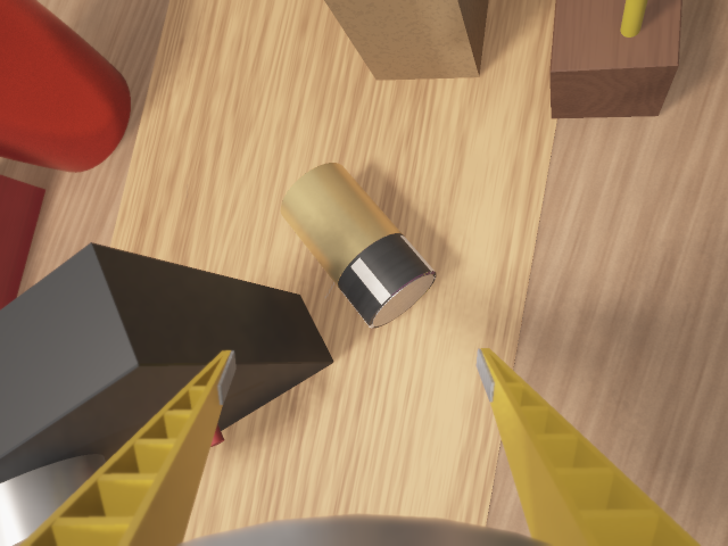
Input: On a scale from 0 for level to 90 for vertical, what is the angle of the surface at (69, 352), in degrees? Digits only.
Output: 0
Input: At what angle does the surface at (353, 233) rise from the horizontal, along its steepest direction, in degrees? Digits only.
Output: 13
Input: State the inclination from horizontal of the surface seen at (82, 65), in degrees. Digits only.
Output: 84
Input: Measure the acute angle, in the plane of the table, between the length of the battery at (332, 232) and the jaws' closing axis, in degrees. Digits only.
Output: 51
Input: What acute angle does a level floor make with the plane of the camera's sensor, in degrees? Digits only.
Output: 21
